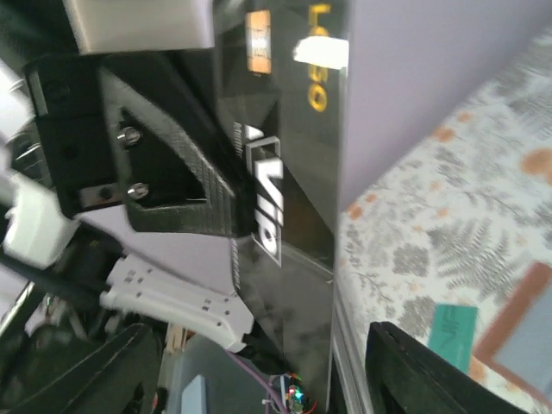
Q1. the depth at the spot at pixel (457, 373)?
a) 9.2cm b) 6.6cm
A1. b

Q2. How far is the spot at pixel (483, 310) from where the picture was taken?
a) 43.2cm b) 90.5cm c) 20.6cm
A2. a

Q3. Does the spot at pixel (492, 280) or the spot at pixel (368, 153) sit farther from the camera?
a) the spot at pixel (368, 153) b) the spot at pixel (492, 280)
A3. a

Q4. How far away does the spot at pixel (198, 394) sit from the point where this was shot?
a) 47.0cm b) 76.9cm
A4. b

Q5. What's the range from the camera to the spot at pixel (405, 288)?
a) 8.6cm b) 15.8cm c) 29.0cm d) 53.2cm
A5. d

Q6. Can you tell if the spot at pixel (72, 274) is more than 65cm away from the camera?
a) Yes b) No
A6. b

